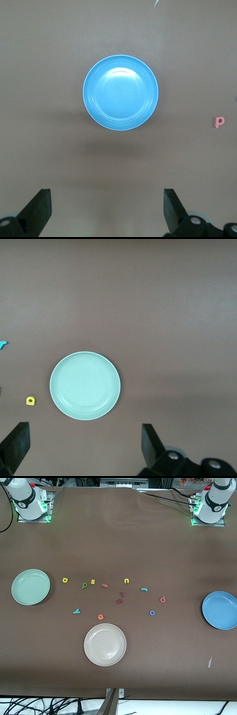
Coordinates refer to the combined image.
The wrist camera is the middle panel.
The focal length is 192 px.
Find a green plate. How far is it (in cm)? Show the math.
Location: (85, 385)
Endpoints: (49, 386), (120, 386)
Apparent size = 120 − 49 = 71 px
Physical size ≈ 20.0 cm
Depth = focal length × physical size ÷ apparent size = 192 × 20.0 ÷ 71 = 54.1 cm
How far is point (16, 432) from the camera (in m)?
0.130
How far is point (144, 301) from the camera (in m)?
0.531
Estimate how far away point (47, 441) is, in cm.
58.5
